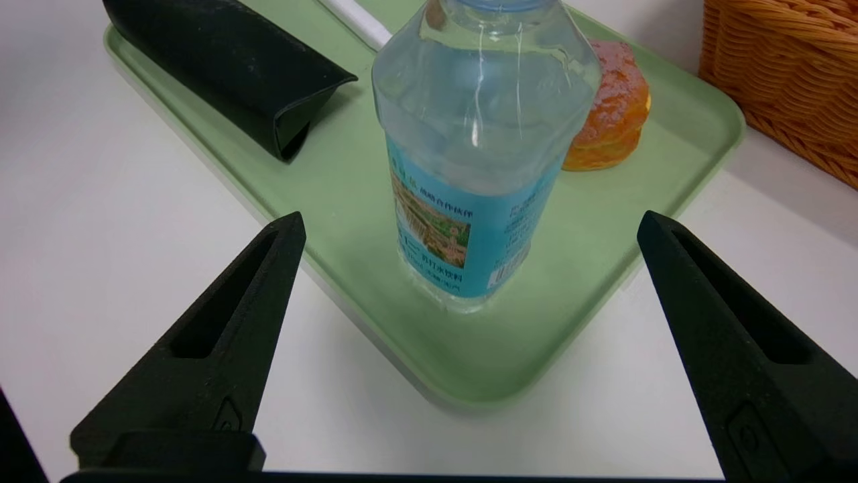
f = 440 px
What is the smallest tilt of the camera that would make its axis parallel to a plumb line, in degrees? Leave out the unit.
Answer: 28
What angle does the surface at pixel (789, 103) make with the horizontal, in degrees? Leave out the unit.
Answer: 66
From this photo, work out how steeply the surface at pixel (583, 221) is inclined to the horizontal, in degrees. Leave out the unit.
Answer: 0
